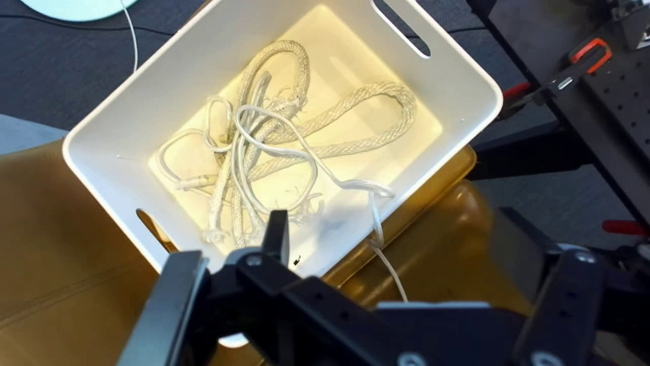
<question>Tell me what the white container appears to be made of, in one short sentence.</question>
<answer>The container appears to be made of plastic.</answer>
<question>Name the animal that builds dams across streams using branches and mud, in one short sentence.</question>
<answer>The beaver builds dams from branches and mud.</answer>
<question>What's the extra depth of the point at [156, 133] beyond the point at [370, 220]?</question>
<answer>12.4 cm</answer>
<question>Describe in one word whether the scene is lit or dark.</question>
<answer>Lit</answer>
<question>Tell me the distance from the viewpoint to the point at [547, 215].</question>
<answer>120.1 cm</answer>
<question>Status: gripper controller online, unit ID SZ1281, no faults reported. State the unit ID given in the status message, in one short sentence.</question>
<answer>The unit ID is SZ1281.</answer>
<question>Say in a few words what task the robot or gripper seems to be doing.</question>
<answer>Handling ropes and cords in a bin</answer>
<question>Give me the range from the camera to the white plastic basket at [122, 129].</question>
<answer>44.7 cm</answer>
